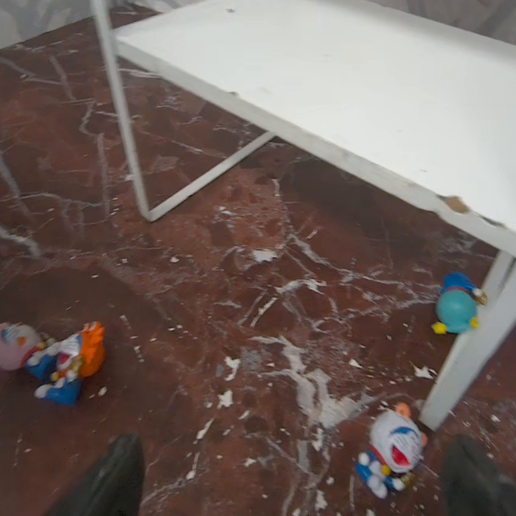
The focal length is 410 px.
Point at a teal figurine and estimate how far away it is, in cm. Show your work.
Position in the image: (457, 299)
Opposite edges: (451, 332), (468, 278)
Size in the image = √((468 − 451)² + (332 − 278)²) = 57 px
True size ≈ 4.4 cm
Depth = focal length × true size / size in the image = 410 × 4.4 / 57 = 31.6 cm
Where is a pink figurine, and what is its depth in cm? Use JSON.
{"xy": [8, 340], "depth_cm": 27.0}
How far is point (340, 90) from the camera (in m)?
0.24
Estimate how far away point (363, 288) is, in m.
0.35
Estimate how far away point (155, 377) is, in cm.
28.7
